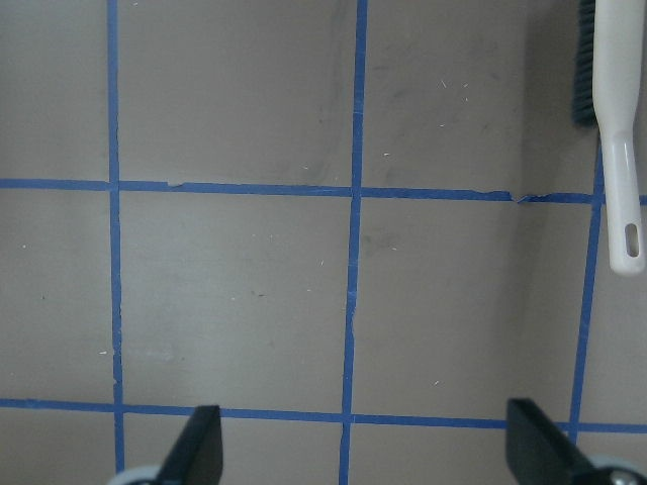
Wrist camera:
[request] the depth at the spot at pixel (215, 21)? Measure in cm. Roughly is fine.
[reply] That's 45 centimeters.
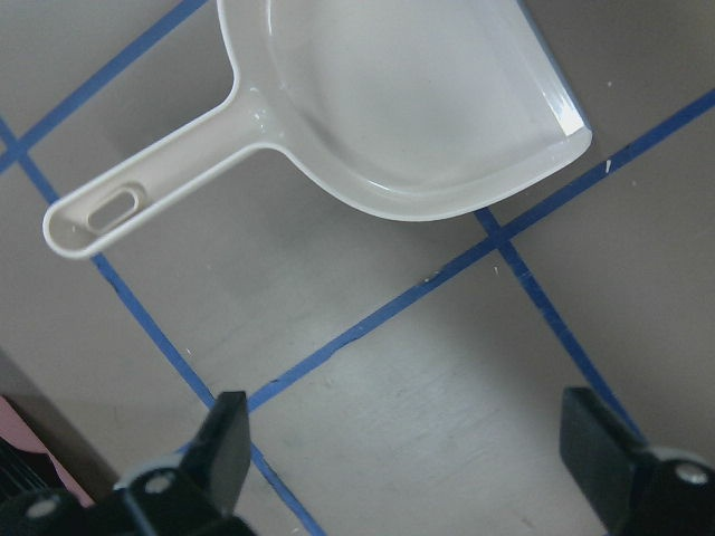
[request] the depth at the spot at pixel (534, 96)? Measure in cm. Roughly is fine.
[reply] That's 33 centimeters.
